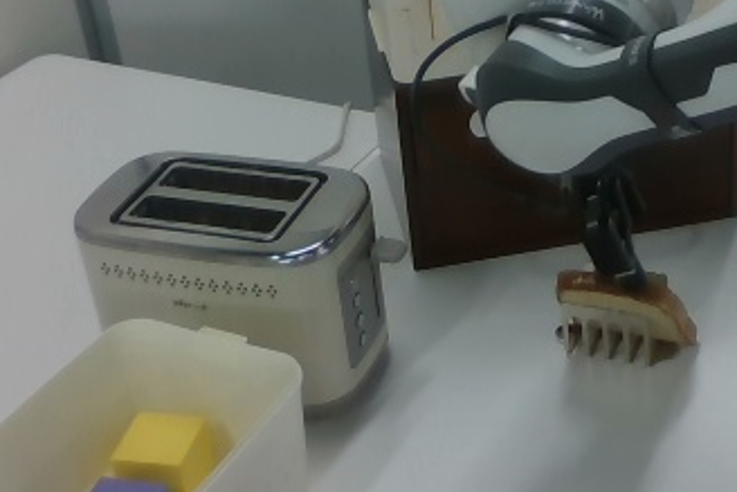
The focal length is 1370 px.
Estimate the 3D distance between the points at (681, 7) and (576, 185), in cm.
19.5
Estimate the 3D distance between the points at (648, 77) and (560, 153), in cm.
9.2
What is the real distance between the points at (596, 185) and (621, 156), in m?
0.029
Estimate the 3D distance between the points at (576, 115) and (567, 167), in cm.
4.9
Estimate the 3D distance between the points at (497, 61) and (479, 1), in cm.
7.6
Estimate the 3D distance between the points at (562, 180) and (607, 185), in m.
0.040
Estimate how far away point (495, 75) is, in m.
0.865
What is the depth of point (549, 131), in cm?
85.3
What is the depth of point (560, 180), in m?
1.060
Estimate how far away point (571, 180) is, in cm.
105.5
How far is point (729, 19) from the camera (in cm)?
75.8
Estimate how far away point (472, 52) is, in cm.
97.5
